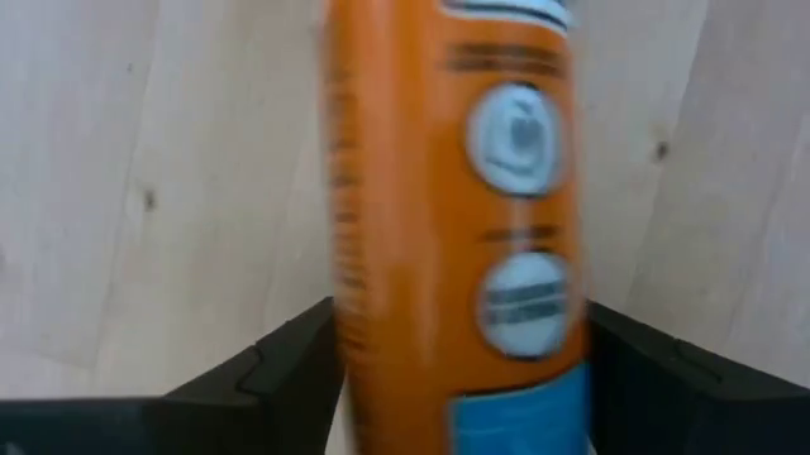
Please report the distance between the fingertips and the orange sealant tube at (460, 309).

42 millimeters

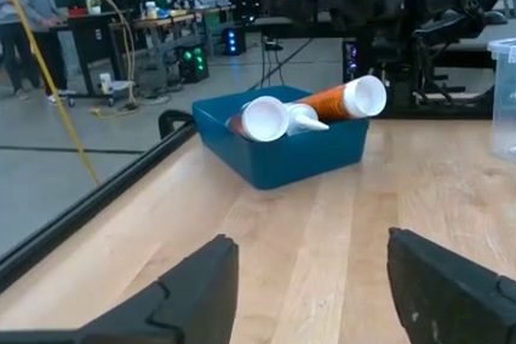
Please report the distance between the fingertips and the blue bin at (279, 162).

379 millimeters

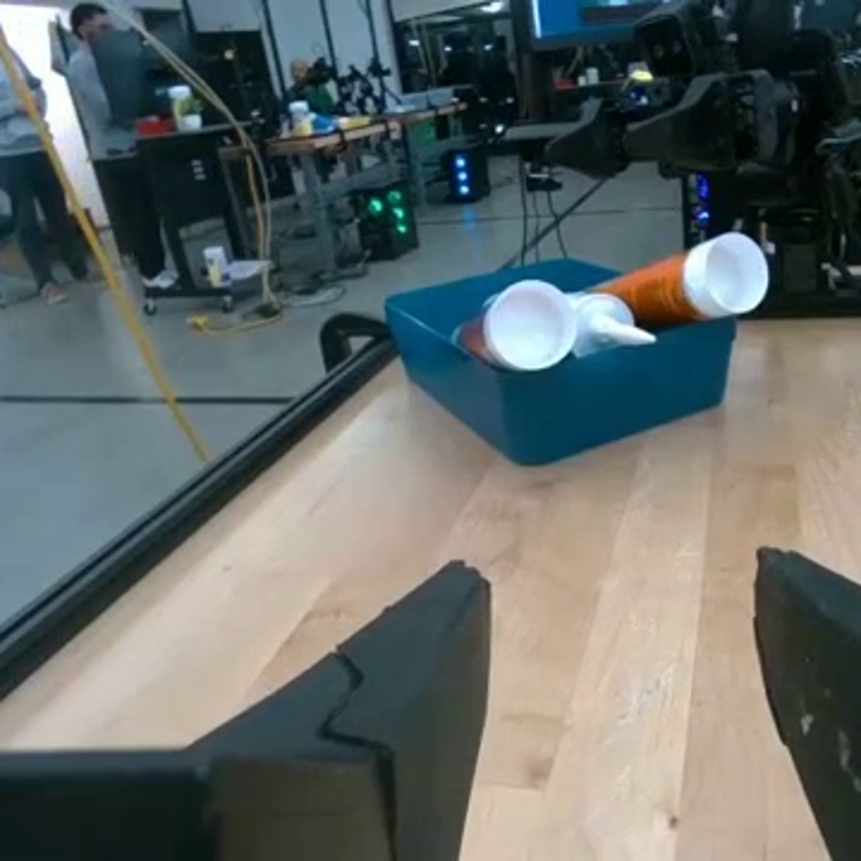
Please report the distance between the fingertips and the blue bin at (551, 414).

377 millimeters

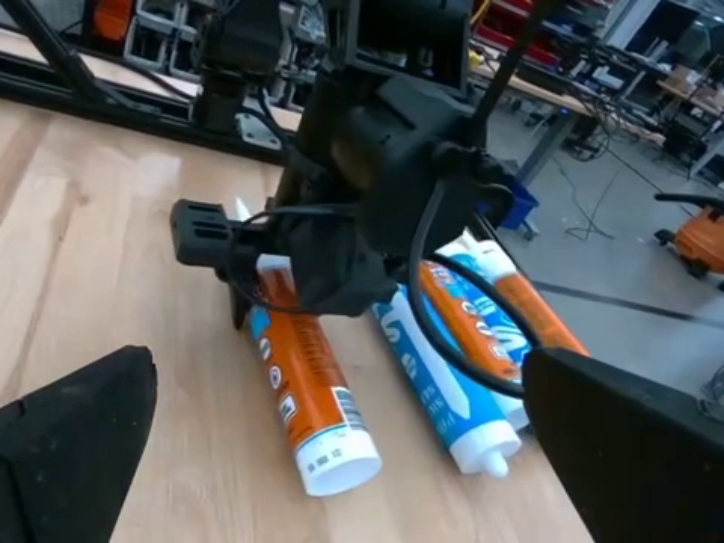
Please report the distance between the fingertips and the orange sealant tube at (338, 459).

183 millimeters

